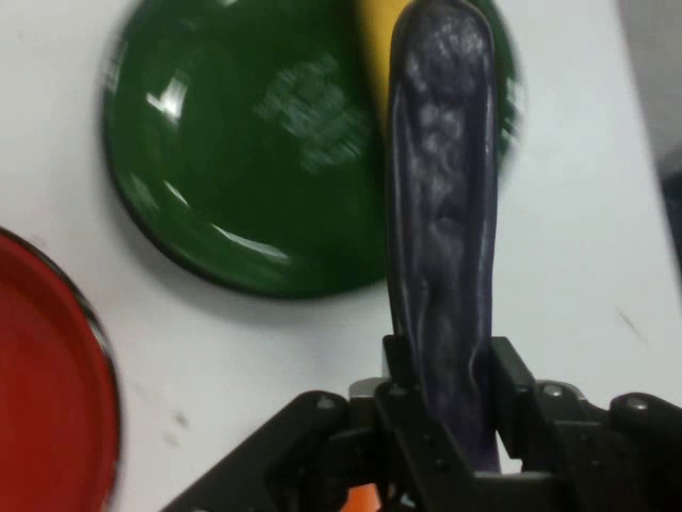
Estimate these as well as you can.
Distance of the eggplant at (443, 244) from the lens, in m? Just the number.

0.179

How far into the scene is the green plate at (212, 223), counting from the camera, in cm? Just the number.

34.8

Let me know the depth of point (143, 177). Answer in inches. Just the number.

13.5

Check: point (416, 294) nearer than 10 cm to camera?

nope

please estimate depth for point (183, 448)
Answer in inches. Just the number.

13.3

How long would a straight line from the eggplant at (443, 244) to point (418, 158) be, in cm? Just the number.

2.5

